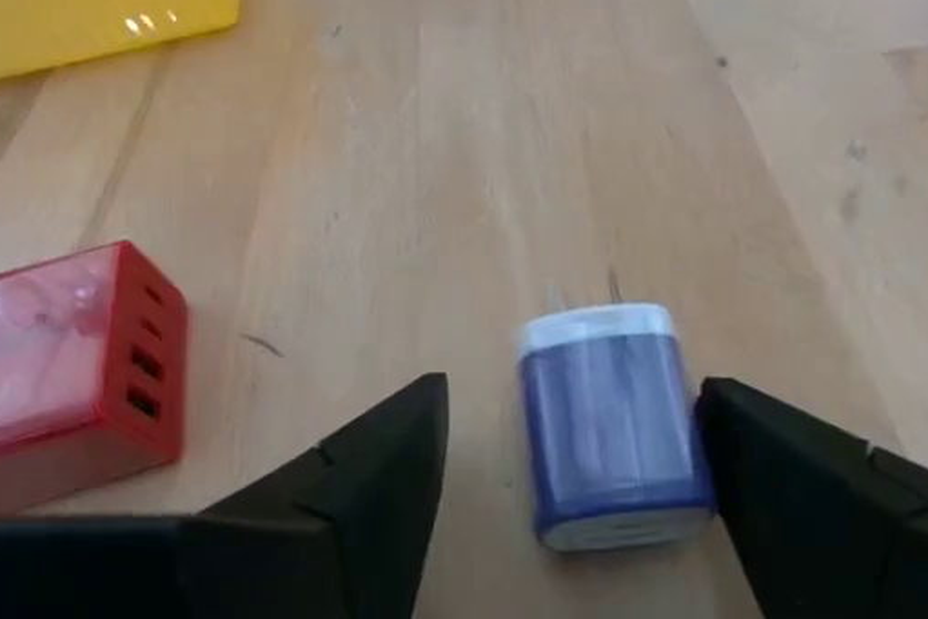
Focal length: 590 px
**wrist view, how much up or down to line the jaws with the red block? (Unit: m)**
up: 0.02

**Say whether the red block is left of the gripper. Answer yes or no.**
Yes.

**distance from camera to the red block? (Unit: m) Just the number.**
0.09

